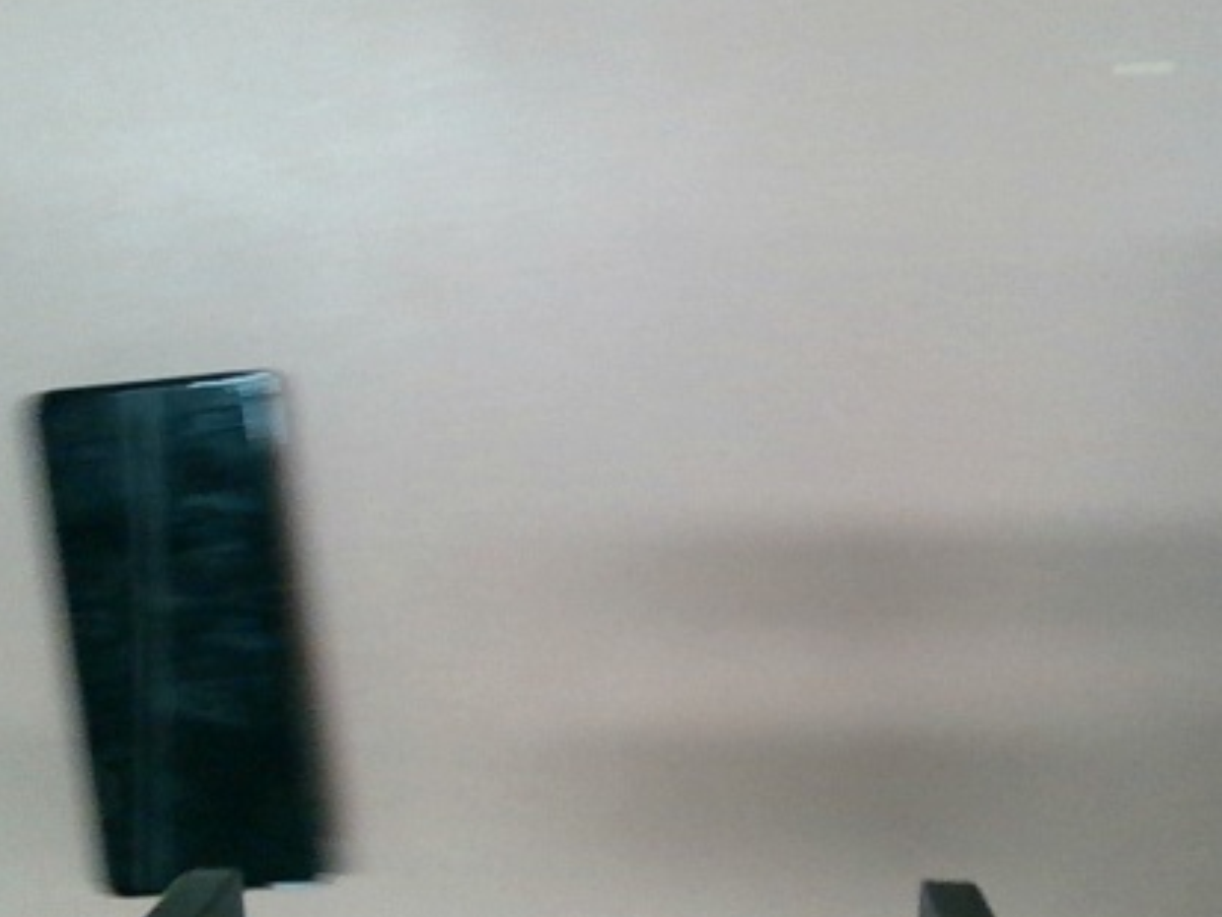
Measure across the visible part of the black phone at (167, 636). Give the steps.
Physical span ~ 7.1 cm
Edge pixels: (72, 647), (296, 622)
Span in pixels = sqrt((296 - 72)**2 + (647 - 622)**2) = 225 px
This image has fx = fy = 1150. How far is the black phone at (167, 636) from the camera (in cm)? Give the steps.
Distance from the camera = focal length * physical span / span in pixels = 1150 * 7.1 / 225 = 36.3 cm
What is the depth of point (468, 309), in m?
0.34
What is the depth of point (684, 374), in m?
0.34
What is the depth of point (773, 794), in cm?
35.7
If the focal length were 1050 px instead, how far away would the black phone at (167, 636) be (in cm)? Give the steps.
Distance from the camera = focal length * physical span / span in pixels = 1050 * 7.1 / 225 = 33.1 cm
